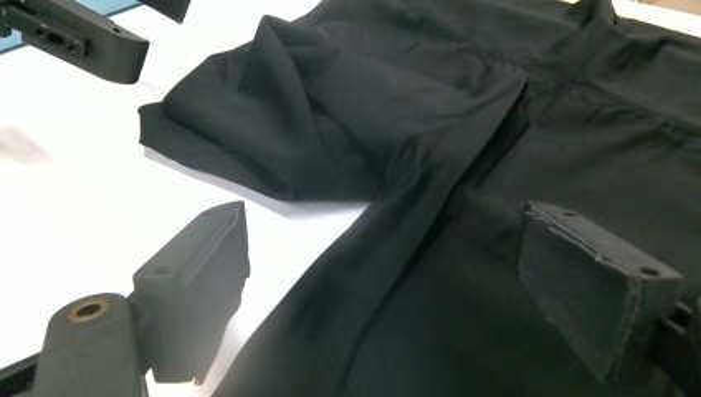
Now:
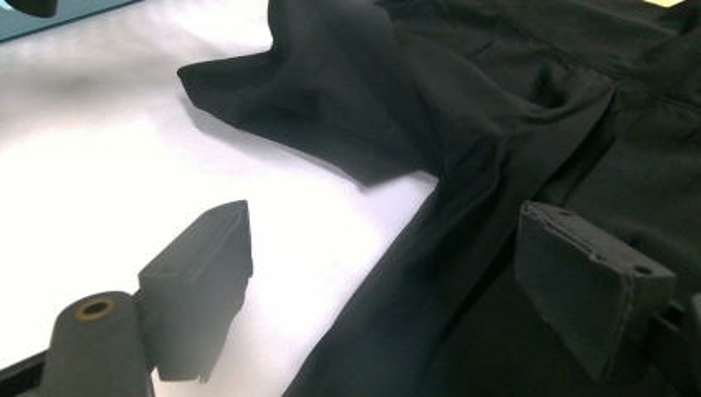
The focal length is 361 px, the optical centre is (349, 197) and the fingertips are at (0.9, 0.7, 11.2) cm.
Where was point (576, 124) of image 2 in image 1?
[490, 115]
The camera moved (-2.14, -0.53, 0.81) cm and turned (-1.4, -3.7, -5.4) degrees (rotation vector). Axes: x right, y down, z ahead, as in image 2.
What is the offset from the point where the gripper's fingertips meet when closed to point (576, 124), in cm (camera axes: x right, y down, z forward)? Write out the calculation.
Match in image 1: (490, 115)
Lens distortion: small
With the camera's turn undone = (490, 115) rotated by (1.4, 3.7, 5.4) degrees = (526, 118)
Disparity in x = 526 - 576 = -50 px
Pixels from centre = 526 - 349 = 177 px
Depth = (focal length · move right - pixels from centre · move ahead) / disparity = (361 · (-2.14) - 177 · 0.81) / (-50) = (-772.54 - 143.37) / (-50) = -915.91 / (-50) = 18.3 cm
Right of the camera = (x - centre x) · depth / focal length = (576 - 349) · 18.3 / 361 = 11.5 cm
Down from the camera = (y - centre y) · depth / focal length = (124 - 197) · 18.3 / 361 = -3.7 cm
Offset = (right, down, depth) - fingertips = (11.5, -3.7, 18.3) - (0.9, 0.7, 11.2) = (10.6, -4.4, 7.1) cm
Between the fingers? no
